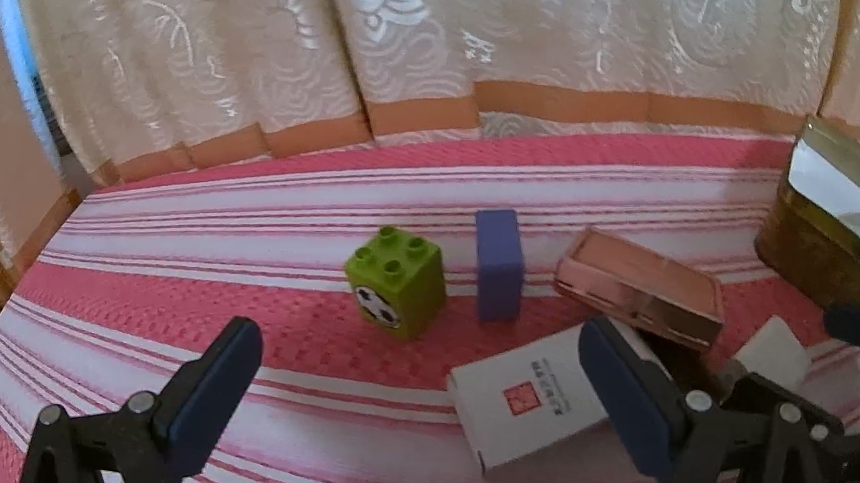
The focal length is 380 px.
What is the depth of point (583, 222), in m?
0.220
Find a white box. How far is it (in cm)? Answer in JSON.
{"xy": [522, 400], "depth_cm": 11.8}
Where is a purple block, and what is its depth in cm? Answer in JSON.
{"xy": [497, 234], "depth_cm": 16.7}
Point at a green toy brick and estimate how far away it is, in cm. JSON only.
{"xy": [397, 273], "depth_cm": 15.2}
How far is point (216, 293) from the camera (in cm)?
20.9
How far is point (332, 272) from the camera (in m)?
0.215
